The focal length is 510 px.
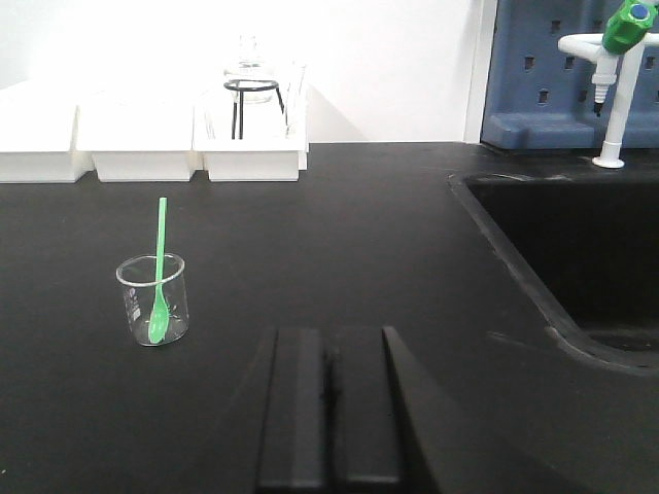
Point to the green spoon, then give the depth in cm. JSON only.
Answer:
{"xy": [160, 270], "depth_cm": 40.1}

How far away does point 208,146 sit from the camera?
0.699m

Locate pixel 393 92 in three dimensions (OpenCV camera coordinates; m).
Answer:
(0.113, -0.245, 0.895)

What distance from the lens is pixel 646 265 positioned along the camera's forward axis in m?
0.828

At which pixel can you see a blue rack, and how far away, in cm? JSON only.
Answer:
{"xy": [566, 73], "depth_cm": 85.9}

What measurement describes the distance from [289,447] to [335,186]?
2.046 ft

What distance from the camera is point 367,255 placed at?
0.526 metres

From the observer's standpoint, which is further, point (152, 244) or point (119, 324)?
point (152, 244)

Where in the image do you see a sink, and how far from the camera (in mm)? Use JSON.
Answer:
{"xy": [577, 247], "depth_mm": 817}

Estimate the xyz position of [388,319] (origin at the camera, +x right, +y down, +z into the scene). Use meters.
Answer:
(0.050, 0.074, 0.427)

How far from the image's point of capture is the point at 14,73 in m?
0.870

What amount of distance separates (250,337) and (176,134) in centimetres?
39.5

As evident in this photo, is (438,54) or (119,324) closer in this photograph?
(119,324)

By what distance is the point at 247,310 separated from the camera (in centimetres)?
43.7

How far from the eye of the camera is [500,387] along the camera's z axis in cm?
36.1

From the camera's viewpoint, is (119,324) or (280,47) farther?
(280,47)

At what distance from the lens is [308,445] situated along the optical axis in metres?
0.077

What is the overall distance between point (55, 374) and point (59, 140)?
43.3cm

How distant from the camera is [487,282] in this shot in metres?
0.490

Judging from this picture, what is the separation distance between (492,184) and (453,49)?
0.839 ft
